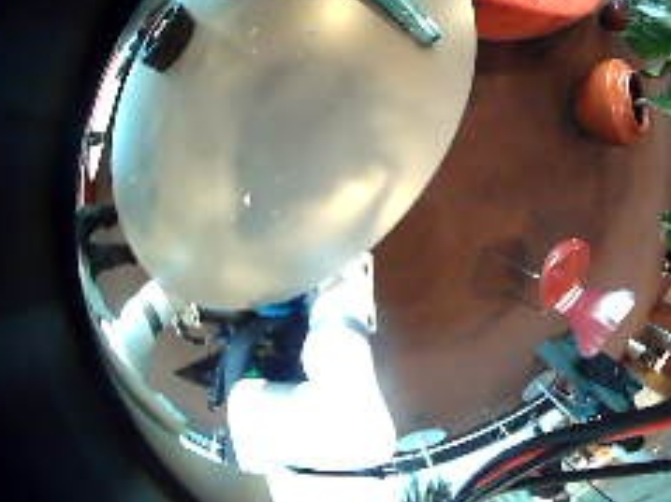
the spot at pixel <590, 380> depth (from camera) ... 0.761 m
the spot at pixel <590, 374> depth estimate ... 0.789 m
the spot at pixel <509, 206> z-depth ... 0.946 m
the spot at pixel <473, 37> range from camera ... 0.191 m
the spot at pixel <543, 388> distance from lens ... 1.595 m
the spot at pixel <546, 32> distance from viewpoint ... 0.361 m
